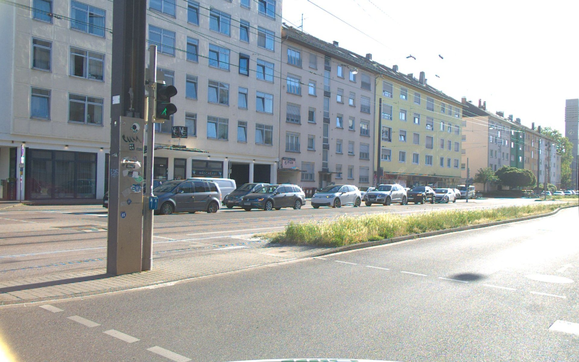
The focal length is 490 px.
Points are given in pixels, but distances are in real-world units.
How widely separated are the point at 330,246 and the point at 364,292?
409 centimetres

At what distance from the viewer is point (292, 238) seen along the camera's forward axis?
11466 mm

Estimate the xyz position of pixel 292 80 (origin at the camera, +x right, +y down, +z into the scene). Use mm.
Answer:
(-156, -9459, 49627)

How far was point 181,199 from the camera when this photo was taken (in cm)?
2208

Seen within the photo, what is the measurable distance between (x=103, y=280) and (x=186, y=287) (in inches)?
52.8

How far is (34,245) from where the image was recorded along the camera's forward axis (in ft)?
33.5

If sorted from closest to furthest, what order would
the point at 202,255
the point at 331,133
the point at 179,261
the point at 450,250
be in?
the point at 179,261
the point at 202,255
the point at 450,250
the point at 331,133

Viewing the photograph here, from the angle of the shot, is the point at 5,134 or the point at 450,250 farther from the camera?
the point at 5,134

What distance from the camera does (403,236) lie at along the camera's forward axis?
42.3ft

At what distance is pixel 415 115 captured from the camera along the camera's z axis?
71507 mm

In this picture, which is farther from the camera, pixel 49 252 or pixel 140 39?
pixel 49 252

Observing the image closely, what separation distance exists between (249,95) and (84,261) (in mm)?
35813

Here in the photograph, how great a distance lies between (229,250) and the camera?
10058 mm

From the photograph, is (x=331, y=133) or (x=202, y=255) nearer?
(x=202, y=255)

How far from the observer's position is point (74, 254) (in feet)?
30.1

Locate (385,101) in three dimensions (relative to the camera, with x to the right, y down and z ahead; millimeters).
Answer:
(11988, -9556, 64117)

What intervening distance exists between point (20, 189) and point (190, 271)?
2575 centimetres

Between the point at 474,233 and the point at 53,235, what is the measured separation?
11943 mm

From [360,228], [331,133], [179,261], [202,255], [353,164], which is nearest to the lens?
[179,261]

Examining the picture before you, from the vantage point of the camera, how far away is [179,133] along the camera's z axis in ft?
117

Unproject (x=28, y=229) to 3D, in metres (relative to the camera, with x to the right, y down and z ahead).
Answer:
(-7.28, 1.34, 13.34)

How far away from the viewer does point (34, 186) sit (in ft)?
98.3

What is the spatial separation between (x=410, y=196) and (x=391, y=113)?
2502 centimetres
